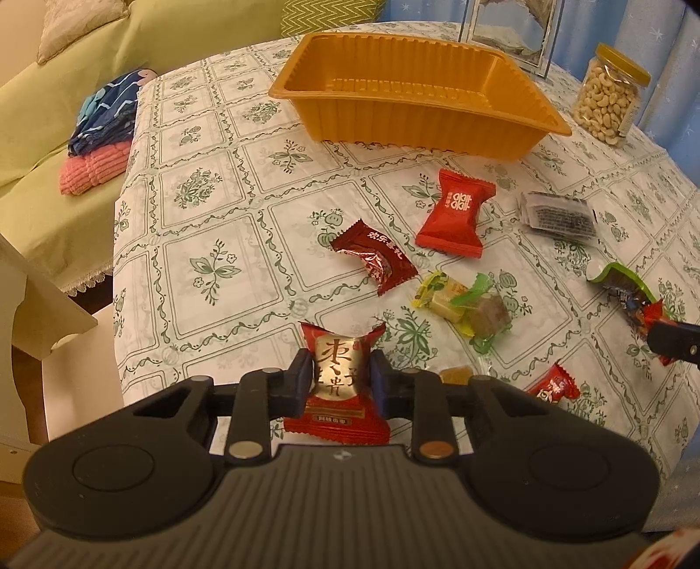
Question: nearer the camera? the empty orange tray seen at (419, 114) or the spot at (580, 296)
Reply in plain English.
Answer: The spot at (580, 296) is closer to the camera.

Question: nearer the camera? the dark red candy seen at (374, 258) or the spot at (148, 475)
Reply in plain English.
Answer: The spot at (148, 475) is closer to the camera.

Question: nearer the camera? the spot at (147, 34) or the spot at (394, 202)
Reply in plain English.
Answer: The spot at (394, 202) is closer to the camera.

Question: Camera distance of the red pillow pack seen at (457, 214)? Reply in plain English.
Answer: I'd say 211 millimetres.

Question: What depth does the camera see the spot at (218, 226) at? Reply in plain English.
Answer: The camera is 237 millimetres from the spot at (218, 226).

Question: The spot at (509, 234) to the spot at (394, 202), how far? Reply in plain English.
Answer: Straight line: 95 millimetres.

